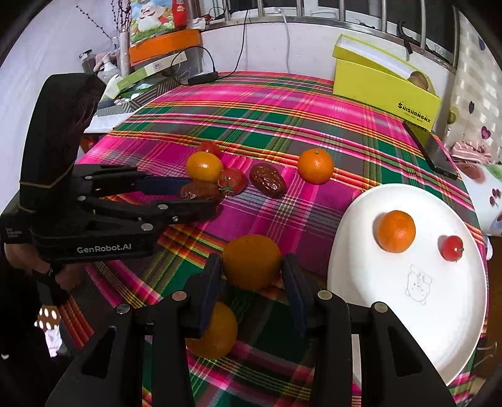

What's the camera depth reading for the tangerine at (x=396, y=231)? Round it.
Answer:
The camera is 4 inches from the tangerine at (x=396, y=231).
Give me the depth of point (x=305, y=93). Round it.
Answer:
14 inches, roughly.
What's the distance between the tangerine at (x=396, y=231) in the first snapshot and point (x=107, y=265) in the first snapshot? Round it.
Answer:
Straight line: 10 inches.
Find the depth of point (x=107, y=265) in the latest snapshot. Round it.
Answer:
Around 6 inches.
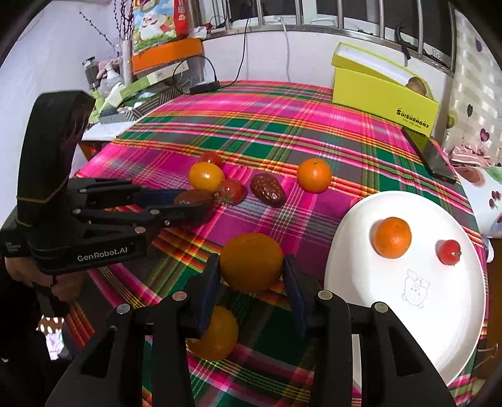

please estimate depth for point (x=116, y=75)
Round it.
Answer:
Approximately 24 inches.
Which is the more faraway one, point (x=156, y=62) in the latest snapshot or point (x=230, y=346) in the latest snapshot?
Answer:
Farther: point (x=156, y=62) in the latest snapshot
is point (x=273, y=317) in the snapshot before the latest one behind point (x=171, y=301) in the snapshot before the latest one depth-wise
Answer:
yes
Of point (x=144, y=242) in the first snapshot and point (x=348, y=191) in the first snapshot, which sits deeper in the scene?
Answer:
Point (x=348, y=191) in the first snapshot.
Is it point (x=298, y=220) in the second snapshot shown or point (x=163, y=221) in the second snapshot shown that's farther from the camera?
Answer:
Point (x=298, y=220) in the second snapshot shown, by depth.
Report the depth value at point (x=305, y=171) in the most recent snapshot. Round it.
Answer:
It's about 7 inches away.
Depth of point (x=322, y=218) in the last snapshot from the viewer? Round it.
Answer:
It's 7 inches away.
